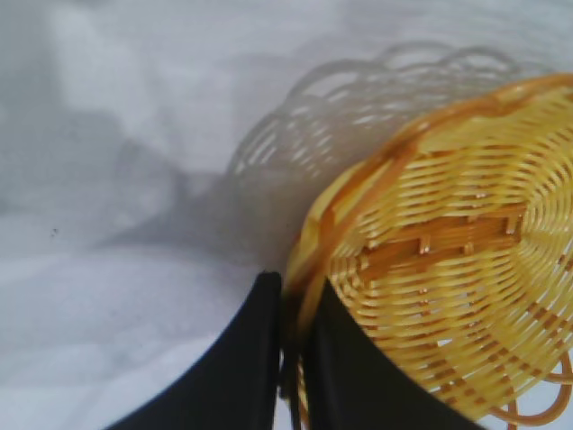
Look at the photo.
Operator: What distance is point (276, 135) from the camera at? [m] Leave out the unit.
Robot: 0.143
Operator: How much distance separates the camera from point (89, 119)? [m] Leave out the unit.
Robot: 0.121
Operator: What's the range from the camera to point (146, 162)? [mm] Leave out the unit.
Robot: 131
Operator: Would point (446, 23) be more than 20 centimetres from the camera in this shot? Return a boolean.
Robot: false
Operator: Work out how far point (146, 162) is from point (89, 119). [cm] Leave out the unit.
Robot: 1.8
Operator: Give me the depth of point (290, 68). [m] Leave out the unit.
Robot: 0.138
